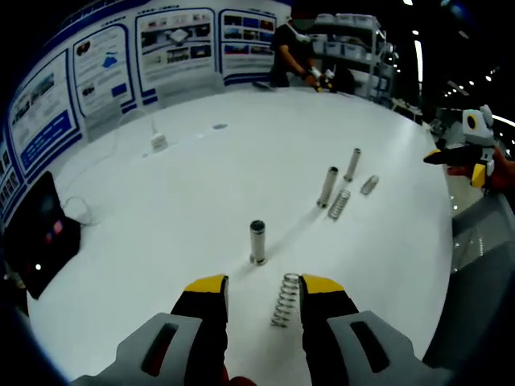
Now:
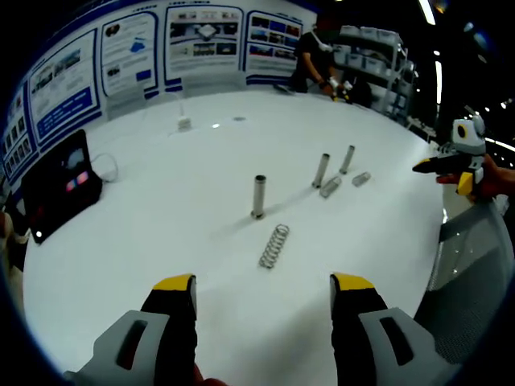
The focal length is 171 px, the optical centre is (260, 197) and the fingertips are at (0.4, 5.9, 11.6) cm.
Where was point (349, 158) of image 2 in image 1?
[355, 163]
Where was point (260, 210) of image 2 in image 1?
[261, 256]
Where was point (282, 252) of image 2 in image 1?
[296, 307]
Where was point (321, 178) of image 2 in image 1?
[328, 196]
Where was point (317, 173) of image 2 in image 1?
[323, 191]
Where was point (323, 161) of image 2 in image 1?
[329, 176]
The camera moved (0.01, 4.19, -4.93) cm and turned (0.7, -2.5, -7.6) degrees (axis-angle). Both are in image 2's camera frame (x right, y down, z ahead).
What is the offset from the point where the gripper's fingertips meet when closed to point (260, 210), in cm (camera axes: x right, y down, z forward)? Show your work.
Same point in image 1: (261, 256)
Lens distortion: small
Without the rotation = (261, 256) rotated by (-0.7, 2.5, 7.6) degrees = (260, 258)
Parallax in y = 258 - 210 = 48 px
Pixels from centre = 258 - 197 = 61 px
Depth = (focal length * move down - pixels from centre * move ahead) / parallax = (171 * 4.19 - 61 * (-4.93)) / 48 = (716.49 - (-300.73)) / 48 = 1017.22 / 48 = 21.2 cm
Right of the camera = (x - centre x) * depth / focal length = (260 - 260) * 21.2 / 171 = 0.0 cm
Down from the camera = (y - centre y) * depth / focal length = (210 - 197) * 21.2 / 171 = 1.6 cm
From the fingertips = (right, down, depth) - fingertips = (0.0, 1.6, 21.2) - (0.4, 5.9, 11.6) = (-0.4, -4.3, 9.6) cm
Between the fingers? no
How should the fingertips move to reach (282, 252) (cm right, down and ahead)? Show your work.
Same point in image 1: (296, 307)
Lens distortion: too large to triangulate
Depth ~ 17.7 cm
Right of the camera ~ 2.4 cm
Down from the camera ~ 6.0 cm
From the fingertips = (right, down, depth) - fingertips = (2.4, 6.0, 17.7) - (0.4, 5.9, 11.6) = (2.0, 0.1, 6.1) cm
Between the fingers? no
